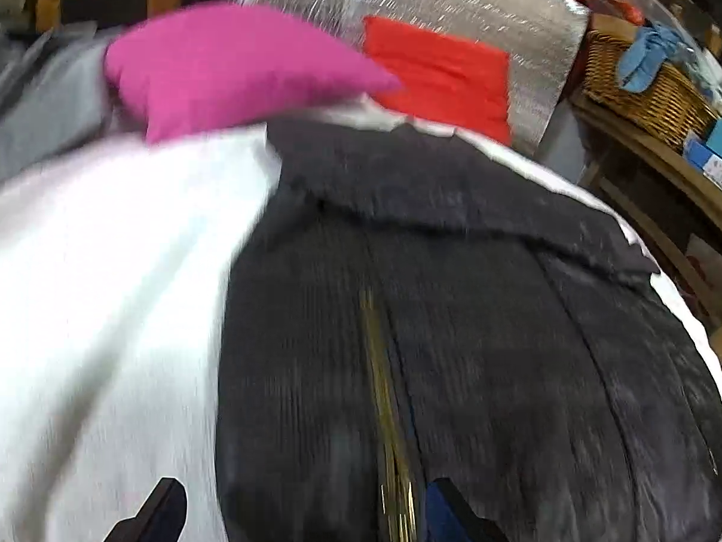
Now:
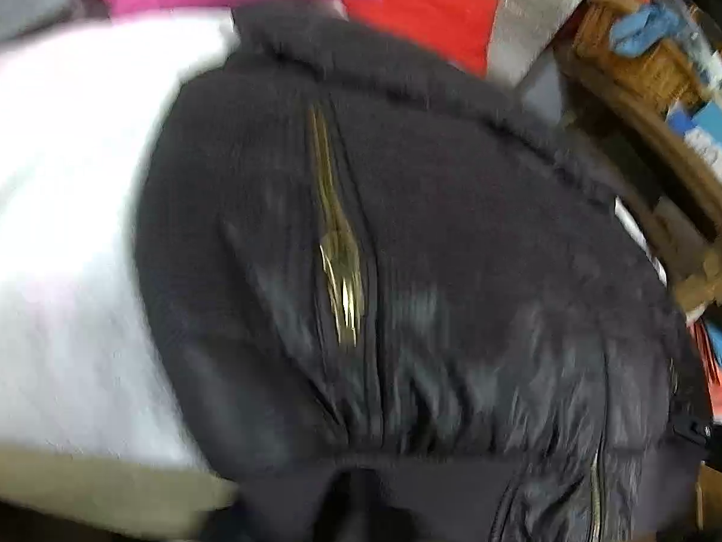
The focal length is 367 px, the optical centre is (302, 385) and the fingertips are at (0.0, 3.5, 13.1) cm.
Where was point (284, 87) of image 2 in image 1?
[332, 264]
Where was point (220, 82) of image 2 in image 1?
[271, 269]
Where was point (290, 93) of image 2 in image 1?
[338, 272]
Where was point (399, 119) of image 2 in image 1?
[441, 270]
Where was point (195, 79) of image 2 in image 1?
[243, 256]
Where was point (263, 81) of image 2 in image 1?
[311, 257]
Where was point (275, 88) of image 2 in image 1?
[324, 268]
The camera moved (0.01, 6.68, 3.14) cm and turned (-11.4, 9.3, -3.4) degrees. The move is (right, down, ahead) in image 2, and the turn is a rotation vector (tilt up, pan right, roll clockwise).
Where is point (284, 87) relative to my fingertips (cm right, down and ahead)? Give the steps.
Same point in image 1: (332, 264)
Lens distortion: too large to triangulate
Depth ≈ 16.2 cm
Right of the camera ≈ -1.1 cm
Down from the camera ≈ -17.4 cm
From the fingertips = (right, down, depth) - fingertips = (-1.1, -17.4, 16.2) - (0.0, 3.5, 13.1) = (-1.1, -20.9, 3.1) cm
Between the fingers? no
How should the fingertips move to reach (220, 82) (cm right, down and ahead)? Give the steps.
Same point in image 1: (271, 269)
Lens distortion: too large to triangulate
Depth ≈ 15.4 cm
Right of the camera ≈ -4.7 cm
Down from the camera ≈ -17.5 cm
From the fingertips = (right, down, depth) - fingertips = (-4.7, -17.5, 15.4) - (0.0, 3.5, 13.1) = (-4.7, -21.0, 2.3) cm
Between the fingers? no
